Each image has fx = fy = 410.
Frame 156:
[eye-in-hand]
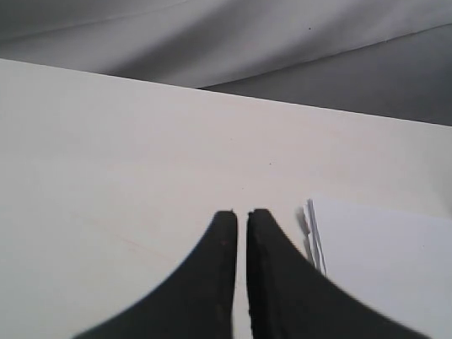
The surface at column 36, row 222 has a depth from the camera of 0.394 m.
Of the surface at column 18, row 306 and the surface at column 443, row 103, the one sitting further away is the surface at column 443, row 103.
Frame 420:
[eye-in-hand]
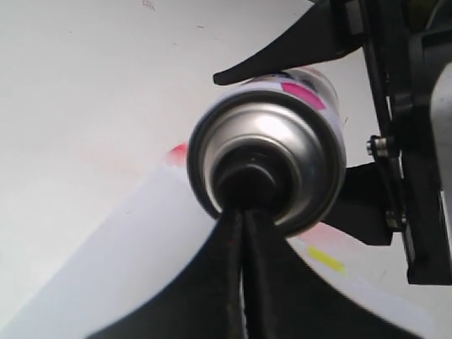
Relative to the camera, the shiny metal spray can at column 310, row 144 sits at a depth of 0.128 m.
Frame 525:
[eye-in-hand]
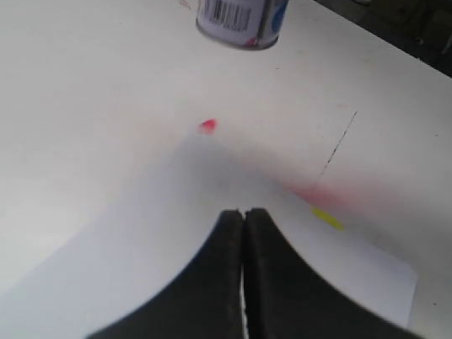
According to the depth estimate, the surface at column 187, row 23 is 0.561 m from the camera.
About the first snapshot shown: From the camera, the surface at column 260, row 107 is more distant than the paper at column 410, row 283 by 0.295 m.
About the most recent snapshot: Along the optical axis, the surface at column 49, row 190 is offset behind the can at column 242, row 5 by 0.076 m.
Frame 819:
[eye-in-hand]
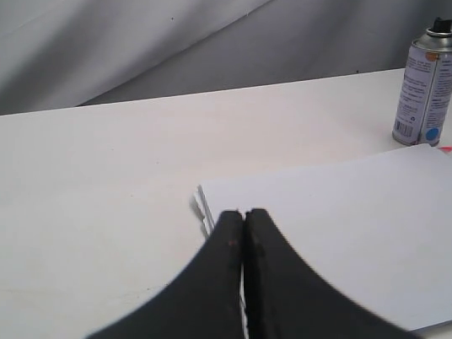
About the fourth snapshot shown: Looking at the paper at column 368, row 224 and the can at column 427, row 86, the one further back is the can.
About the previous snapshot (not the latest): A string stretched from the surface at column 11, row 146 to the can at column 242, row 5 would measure 0.212 m.
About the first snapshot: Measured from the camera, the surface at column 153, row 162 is 0.500 m away.
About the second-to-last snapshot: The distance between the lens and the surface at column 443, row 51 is 3.188 m.
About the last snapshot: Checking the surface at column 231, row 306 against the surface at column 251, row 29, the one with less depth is the surface at column 231, row 306.
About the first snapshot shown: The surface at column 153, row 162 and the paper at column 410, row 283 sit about 0.303 m from each other.
